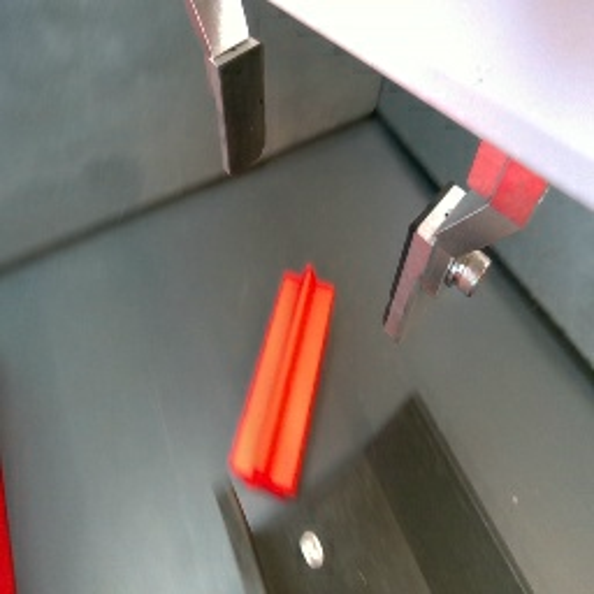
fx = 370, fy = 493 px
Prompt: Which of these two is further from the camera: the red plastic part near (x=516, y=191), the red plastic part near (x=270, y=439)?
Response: red plastic part near (x=270, y=439)

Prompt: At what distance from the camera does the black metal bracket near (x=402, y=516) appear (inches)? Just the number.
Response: 7.4

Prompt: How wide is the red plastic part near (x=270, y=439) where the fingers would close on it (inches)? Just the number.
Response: 1.5

